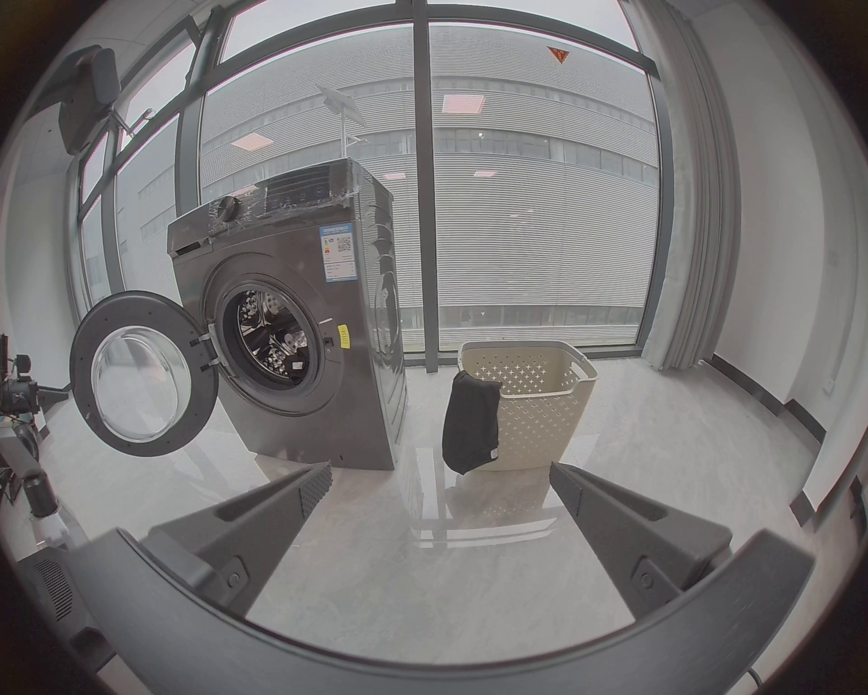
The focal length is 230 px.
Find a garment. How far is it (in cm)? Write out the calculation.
Location: (471, 413)
Opposite edges: (444, 420), (497, 425)
Apparent size = √((497 - 444)² + (425 - 420)²) = 53 px
Actual size ≈ 13.5 cm
Depth = focal length × actual size / apparent size = 230 × 13.5 / 53 = 58.6 cm
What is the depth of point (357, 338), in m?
0.487
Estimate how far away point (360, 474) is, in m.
0.683
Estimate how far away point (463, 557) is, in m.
0.446
